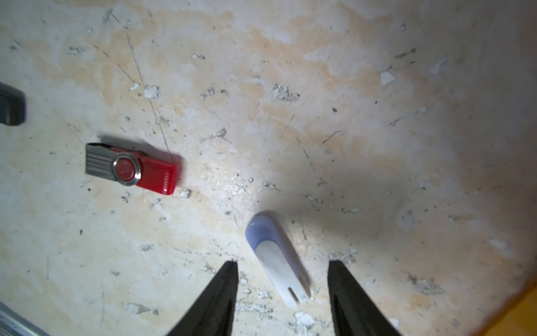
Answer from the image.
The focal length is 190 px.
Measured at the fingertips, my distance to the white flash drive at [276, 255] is 2 cm.
